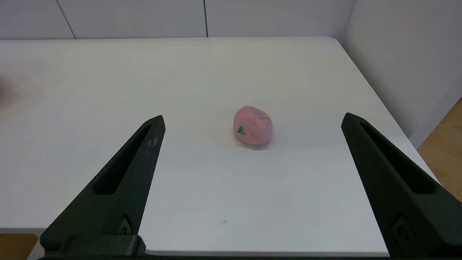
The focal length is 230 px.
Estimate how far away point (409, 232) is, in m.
0.07
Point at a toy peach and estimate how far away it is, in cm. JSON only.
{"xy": [252, 124], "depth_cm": 31.5}
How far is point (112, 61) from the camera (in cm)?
55.6
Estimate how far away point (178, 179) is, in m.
0.30
